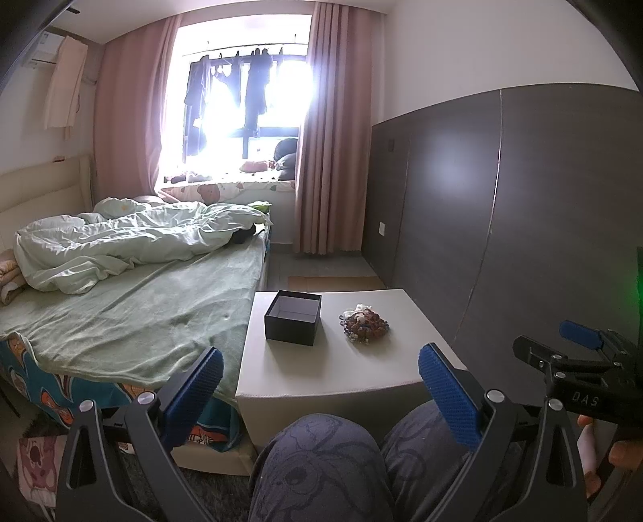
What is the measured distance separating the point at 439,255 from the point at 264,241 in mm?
874

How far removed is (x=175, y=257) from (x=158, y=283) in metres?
0.195

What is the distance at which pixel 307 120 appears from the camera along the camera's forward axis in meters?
1.609

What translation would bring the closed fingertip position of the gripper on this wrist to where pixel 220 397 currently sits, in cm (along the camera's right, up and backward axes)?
(-17.2, -17.3, -22.7)

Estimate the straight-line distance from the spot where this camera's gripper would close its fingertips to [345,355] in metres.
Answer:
0.365

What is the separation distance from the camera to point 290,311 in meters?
0.524

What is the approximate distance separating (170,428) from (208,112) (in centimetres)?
281.9

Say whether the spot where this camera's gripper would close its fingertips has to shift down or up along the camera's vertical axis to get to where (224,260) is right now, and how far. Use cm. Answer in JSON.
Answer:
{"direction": "up", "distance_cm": 8.9}

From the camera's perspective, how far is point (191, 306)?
1.875 feet

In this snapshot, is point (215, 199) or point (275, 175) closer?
point (215, 199)

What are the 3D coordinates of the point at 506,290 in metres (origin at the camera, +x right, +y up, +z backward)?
(0.621, -0.050, -0.658)

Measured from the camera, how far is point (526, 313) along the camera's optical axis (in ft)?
1.839

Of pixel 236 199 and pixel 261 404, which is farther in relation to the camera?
pixel 236 199

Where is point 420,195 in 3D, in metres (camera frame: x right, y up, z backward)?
(0.535, 0.432, -1.206)

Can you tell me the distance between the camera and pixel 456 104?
77.5 centimetres

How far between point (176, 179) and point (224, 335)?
92.75 inches

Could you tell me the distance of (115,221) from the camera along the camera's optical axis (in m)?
0.984

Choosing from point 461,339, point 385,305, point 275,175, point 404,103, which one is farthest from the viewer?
point 275,175

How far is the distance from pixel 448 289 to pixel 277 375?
886mm

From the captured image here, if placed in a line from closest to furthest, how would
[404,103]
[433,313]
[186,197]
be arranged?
[433,313], [404,103], [186,197]

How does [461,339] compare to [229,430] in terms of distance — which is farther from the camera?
[461,339]

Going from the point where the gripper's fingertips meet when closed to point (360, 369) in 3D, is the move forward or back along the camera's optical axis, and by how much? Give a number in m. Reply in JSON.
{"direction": "forward", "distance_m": 0.302}

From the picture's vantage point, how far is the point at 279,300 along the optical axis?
0.570 m

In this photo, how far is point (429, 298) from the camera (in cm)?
116.0

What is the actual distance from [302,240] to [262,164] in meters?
1.078

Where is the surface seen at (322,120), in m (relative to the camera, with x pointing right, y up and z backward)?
(0.009, 1.190, -1.630)

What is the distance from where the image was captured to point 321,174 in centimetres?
181.5
